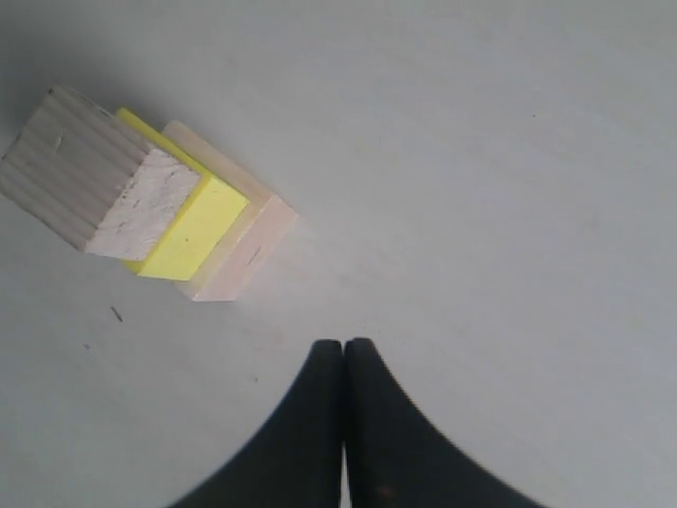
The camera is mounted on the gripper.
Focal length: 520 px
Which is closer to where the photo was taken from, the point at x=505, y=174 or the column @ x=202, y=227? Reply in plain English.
In the depth comparison of the point at x=505, y=174 and the column @ x=202, y=227, the closer one is the column @ x=202, y=227.
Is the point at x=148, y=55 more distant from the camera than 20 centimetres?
yes
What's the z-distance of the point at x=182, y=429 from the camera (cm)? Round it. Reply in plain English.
Relative to the camera, the point at x=182, y=429 sits at a depth of 38 centimetres.
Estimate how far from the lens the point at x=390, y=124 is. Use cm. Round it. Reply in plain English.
Looking through the camera, the point at x=390, y=124 is about 39 centimetres away.
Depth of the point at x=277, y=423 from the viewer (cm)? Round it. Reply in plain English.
The z-distance from the camera to the point at x=277, y=423 is 8 centimetres.
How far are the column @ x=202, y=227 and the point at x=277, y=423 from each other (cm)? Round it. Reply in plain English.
The Euclidean distance from the column @ x=202, y=227 to the point at x=277, y=423 measures 20 centimetres.
